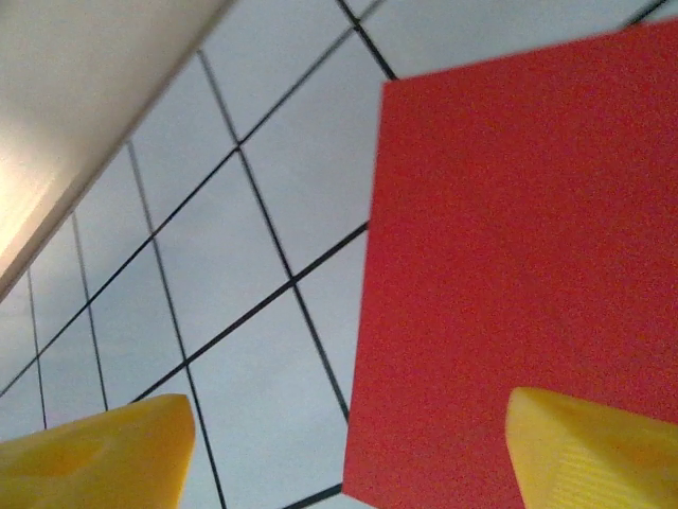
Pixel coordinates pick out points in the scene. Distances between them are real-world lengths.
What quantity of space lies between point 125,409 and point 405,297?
12.7 cm

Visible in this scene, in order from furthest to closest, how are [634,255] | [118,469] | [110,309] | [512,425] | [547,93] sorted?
[110,309]
[547,93]
[634,255]
[512,425]
[118,469]

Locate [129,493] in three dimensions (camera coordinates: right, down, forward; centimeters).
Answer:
(-3.4, 3.8, 6.7)

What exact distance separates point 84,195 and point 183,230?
0.159m

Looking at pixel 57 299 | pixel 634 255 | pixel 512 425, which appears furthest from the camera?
pixel 57 299

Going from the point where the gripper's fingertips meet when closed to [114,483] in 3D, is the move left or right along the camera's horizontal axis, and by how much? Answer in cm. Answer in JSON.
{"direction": "left", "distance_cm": 3.6}

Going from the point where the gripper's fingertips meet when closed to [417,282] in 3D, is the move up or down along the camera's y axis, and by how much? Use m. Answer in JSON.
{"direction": "up", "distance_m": 0.024}

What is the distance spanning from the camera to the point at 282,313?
22.5 cm

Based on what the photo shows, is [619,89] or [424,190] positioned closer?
[619,89]

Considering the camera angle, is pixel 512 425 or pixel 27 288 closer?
pixel 512 425

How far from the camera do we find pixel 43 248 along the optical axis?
1.344 feet

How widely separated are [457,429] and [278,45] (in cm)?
23.4

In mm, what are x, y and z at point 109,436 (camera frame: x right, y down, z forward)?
(-39, 31, 71)

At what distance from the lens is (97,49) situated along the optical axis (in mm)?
303

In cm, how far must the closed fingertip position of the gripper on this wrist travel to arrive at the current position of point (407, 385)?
9.3

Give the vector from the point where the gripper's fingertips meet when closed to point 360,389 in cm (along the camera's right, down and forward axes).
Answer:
(0.8, 2.6, 9.9)

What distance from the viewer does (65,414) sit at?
1.134ft

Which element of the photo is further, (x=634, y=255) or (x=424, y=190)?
(x=424, y=190)

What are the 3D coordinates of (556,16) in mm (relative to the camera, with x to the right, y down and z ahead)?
(87, -97, 165)

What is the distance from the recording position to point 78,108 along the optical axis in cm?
33.5

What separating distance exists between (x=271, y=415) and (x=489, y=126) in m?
0.175

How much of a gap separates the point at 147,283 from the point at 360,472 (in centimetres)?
20.2

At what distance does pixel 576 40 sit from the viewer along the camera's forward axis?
0.159 meters

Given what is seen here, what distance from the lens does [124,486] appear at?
66 millimetres

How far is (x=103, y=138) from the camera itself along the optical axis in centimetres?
36.6

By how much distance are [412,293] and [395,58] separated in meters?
0.116

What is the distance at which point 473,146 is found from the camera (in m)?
0.177
